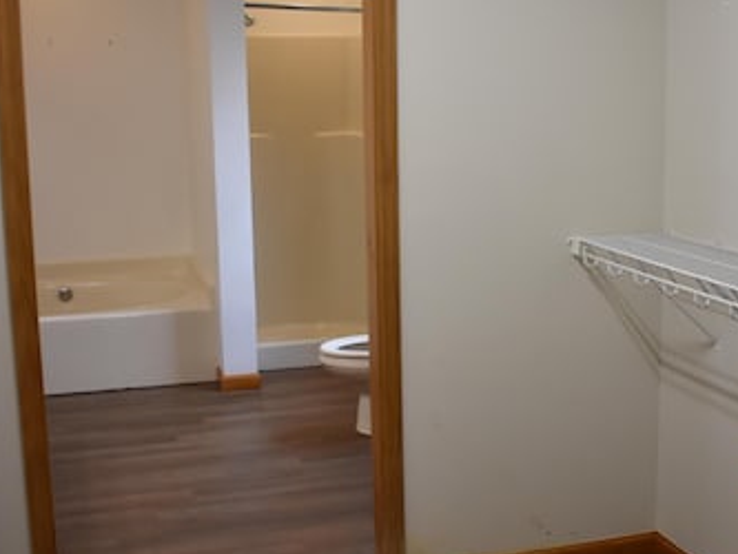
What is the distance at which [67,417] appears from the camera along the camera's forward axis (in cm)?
493

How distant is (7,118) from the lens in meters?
2.64

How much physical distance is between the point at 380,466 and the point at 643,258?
3.26ft

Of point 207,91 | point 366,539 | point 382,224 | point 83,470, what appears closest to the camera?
point 382,224

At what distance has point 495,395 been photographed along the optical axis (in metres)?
3.09

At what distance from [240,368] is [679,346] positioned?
2771 mm

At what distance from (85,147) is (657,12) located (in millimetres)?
3750

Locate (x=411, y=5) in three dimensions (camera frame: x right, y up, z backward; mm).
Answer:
(119, 759, -2839)

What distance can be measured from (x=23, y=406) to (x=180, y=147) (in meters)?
3.36

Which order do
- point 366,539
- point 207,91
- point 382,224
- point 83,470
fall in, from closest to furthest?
point 382,224
point 366,539
point 83,470
point 207,91

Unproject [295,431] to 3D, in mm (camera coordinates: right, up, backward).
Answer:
(-325, -693, -4649)

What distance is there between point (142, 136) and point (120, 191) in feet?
1.13

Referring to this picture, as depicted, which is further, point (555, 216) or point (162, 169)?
point (162, 169)

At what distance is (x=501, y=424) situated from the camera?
311 centimetres

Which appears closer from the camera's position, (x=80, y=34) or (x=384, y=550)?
(x=384, y=550)

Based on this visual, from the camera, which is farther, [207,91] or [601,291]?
[207,91]

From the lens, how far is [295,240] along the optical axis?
5971 mm

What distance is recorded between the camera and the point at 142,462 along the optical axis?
14.2 feet

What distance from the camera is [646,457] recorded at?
3.24 m

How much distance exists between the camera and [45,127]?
5793 mm

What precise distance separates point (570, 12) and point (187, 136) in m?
3.40

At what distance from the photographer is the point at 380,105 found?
9.37 ft

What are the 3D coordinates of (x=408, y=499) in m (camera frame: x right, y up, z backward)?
(0.12, -0.67, -3.07)
